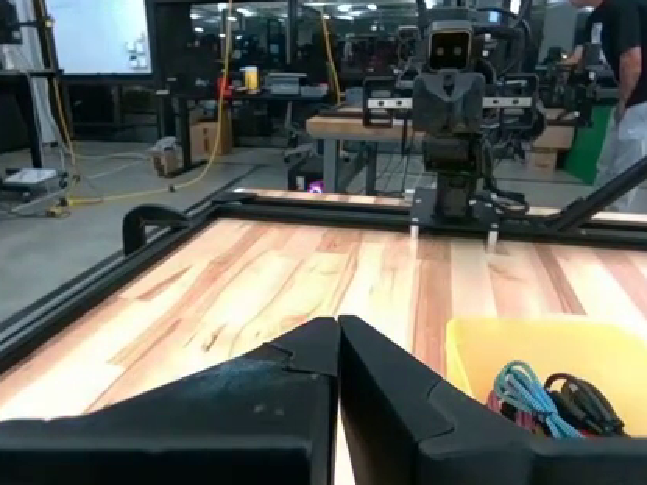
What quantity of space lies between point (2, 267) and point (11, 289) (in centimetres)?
37.2

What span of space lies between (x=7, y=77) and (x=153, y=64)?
1.389 m

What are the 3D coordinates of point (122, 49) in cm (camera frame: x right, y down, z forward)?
(-201.0, -192.8, 491.2)

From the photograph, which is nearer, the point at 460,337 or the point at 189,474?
the point at 189,474

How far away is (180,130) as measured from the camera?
16.263ft

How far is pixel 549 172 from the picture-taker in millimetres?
4663

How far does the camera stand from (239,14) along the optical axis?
15.490 ft

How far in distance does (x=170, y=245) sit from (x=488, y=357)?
1.461 ft

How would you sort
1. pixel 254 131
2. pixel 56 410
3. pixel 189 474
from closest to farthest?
pixel 189 474, pixel 56 410, pixel 254 131

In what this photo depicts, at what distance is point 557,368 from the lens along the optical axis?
36.3cm

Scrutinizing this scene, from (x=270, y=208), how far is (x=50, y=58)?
4.918m

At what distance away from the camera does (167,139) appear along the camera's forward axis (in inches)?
194.83

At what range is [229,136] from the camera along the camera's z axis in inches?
210.54

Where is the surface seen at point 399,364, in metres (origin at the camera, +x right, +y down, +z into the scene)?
(0.012, 0.019, 0.080)

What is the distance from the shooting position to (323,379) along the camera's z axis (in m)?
0.072

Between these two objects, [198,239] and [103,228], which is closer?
[198,239]

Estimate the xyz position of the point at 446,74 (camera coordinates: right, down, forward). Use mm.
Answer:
(132, -182, 559)

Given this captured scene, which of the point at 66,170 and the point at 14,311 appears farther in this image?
the point at 66,170

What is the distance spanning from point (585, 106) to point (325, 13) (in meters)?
3.152

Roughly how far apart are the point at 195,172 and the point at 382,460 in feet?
16.125

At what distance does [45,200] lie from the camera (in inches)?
151.38

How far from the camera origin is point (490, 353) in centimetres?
37.5

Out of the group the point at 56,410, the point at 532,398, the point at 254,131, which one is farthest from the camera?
the point at 254,131
